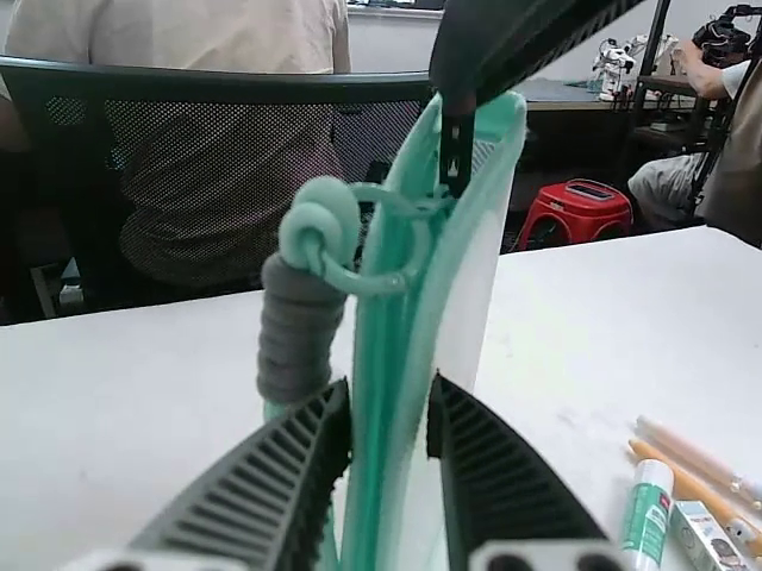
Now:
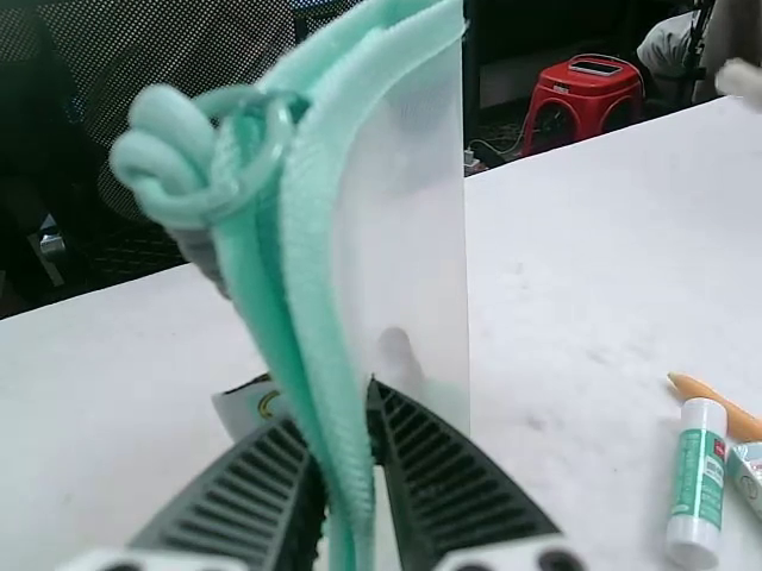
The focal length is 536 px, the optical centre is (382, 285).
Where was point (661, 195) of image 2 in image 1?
[635, 297]
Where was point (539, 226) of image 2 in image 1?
[527, 308]
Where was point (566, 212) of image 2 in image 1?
[551, 300]
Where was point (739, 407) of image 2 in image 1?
[685, 472]
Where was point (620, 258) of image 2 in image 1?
[595, 343]
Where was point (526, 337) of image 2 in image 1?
[506, 395]
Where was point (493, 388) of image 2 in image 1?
hidden
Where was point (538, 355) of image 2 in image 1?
[515, 411]
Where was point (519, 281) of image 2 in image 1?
[505, 349]
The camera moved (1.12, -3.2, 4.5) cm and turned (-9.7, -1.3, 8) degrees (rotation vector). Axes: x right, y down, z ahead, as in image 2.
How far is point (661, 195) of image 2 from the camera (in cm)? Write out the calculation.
Match in image 1: (635, 297)
Lens distortion: small
Corrected for the turn = (635, 297) rotated by (9.7, 1.3, -8) degrees = (647, 168)
Parallax in y = 168 - 195 = -27 px
Pixels from centre = 168 - 285 = -117 px
Depth = (focal length · move down - pixels from centre · move ahead) / parallax = (536 · (-3.2) - (-117) · 4.5) / (-27) = (-1715.2 - (-526.5)) / (-27) = -1188.7 / (-27) = 44.0 cm
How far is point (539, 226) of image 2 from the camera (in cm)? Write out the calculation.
Match in image 1: (527, 308)
Lens distortion: small
Corrected for the turn = (527, 308) rotated by (9.7, 1.3, -8) degrees = (537, 195)
Parallax in y = 195 - 226 = -31 px
Pixels from centre = 195 - 285 = -90 px
Depth = (focal length · move down - pixels from centre · move ahead) / parallax = (536 · (-3.2) - (-90) · 4.5) / (-31) = (-1715.2 - (-405)) / (-31) = -1310.2 / (-31) = 42.3 cm
